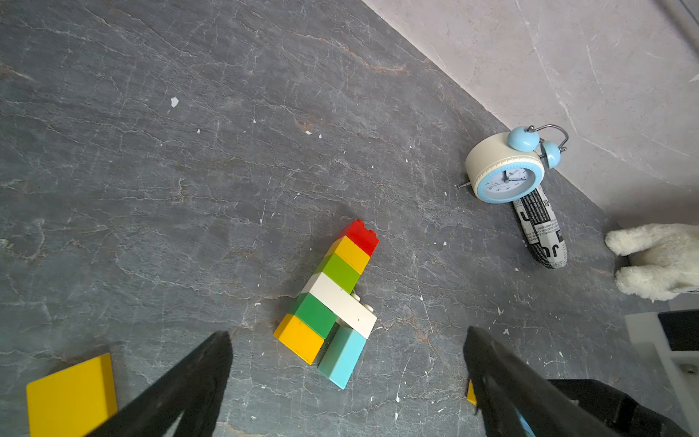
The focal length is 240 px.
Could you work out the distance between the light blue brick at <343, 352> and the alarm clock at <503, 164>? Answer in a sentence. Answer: Measured point to point, the light blue brick at <343, 352> and the alarm clock at <503, 164> are 27.3 cm apart.
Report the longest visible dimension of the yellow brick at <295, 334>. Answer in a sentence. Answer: Physically, the yellow brick at <295, 334> is about 3.5 cm in length.
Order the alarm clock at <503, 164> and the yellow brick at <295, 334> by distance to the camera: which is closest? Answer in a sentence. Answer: Comparing the alarm clock at <503, 164> with the yellow brick at <295, 334>, the nearer to the camera is the yellow brick.
